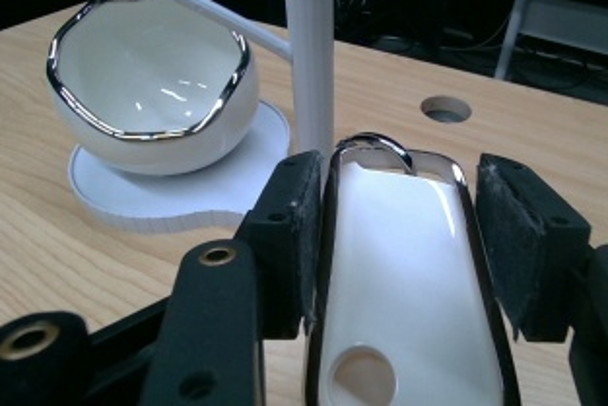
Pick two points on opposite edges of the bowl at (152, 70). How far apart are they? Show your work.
Actual size ≈ 13.4 cm
Edge pixels: (67, 22), (235, 144)
Apparent size = √((235 - 67)² + (144 - 22)²) = 208 px
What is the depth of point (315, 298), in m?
0.085
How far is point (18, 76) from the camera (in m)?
0.441
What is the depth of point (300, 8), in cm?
16.9
